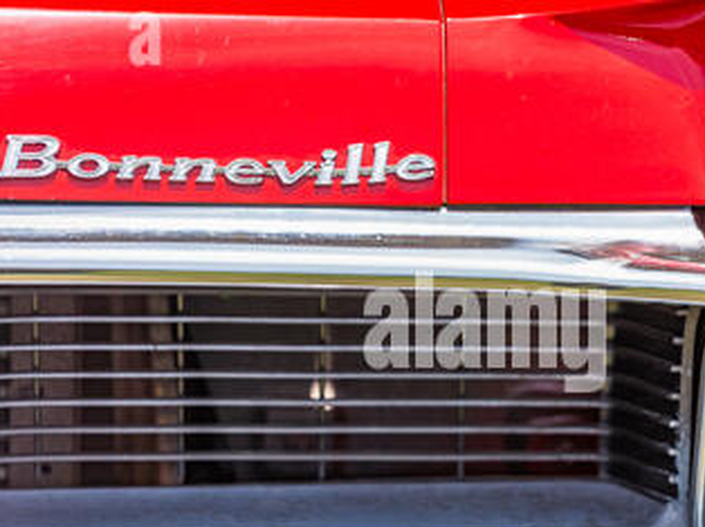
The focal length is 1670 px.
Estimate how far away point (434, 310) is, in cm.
100.3
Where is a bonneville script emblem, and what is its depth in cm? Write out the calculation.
Pixel: (205, 171)
Endpoints: (3, 162), (434, 171)
Apparent span = sqrt((434 - 3)^2 + (171 - 162)^2) = 431 px
Physical span: about 24.3 cm
Depth = focal length * physical span / apparent span = 1670 * 24.3 / 431 = 94.2 cm
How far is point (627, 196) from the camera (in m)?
0.97
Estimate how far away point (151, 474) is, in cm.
110.2
